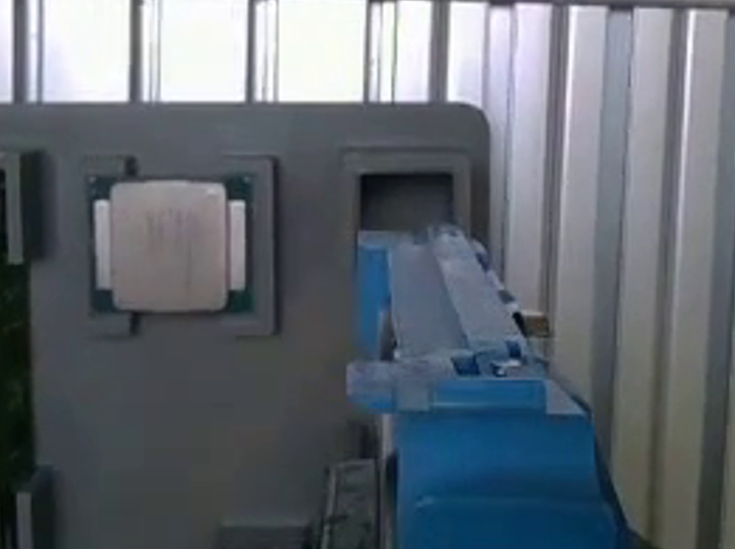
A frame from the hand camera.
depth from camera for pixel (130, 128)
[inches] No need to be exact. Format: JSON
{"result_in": 14}
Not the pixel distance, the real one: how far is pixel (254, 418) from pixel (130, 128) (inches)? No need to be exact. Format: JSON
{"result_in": 4}
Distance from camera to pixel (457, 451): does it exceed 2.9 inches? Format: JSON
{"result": true}
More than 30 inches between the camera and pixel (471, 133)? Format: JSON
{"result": false}
